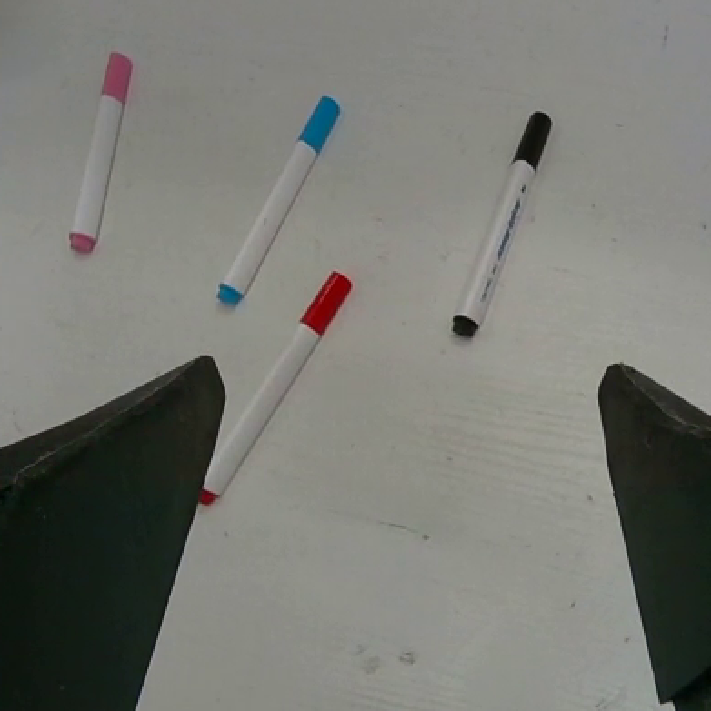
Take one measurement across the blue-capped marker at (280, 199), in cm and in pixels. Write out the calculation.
True size ~ 12.4 cm
Endpoints: (225, 304), (334, 100)
Size in pixels = sqrt((334 - 225)**2 + (304 - 100)**2) = 231 px
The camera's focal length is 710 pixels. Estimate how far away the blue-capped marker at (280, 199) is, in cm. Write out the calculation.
Depth = focal length * true size / size in pixels = 710 * 12.4 / 231 = 38.1 cm
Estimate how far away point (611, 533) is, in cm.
30.0
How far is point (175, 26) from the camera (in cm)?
42.3
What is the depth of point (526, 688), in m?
0.28
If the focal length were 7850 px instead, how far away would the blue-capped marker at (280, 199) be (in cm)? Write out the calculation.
Depth = focal length * true size / size in pixels = 7850 * 12.4 / 231 = 421.4 cm
